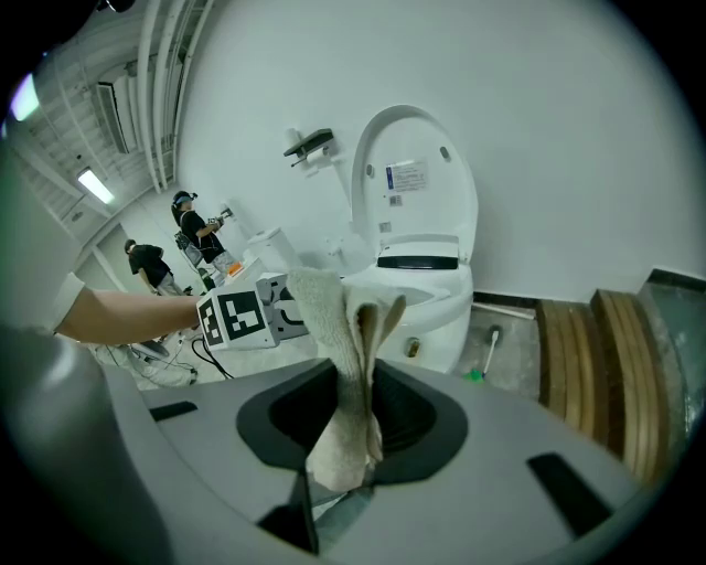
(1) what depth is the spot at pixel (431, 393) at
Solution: 6.0 cm
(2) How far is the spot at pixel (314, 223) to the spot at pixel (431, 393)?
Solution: 123.1 cm
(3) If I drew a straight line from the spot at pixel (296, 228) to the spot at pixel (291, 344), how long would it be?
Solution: 93.0 cm
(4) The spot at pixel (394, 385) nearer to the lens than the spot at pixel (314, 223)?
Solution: Yes
